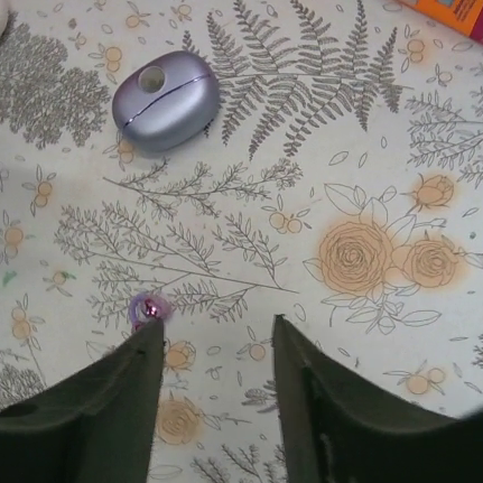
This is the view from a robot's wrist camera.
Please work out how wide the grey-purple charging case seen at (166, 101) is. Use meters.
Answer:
It measures about 0.061m.
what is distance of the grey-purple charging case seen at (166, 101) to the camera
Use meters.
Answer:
I'd estimate 0.242m.
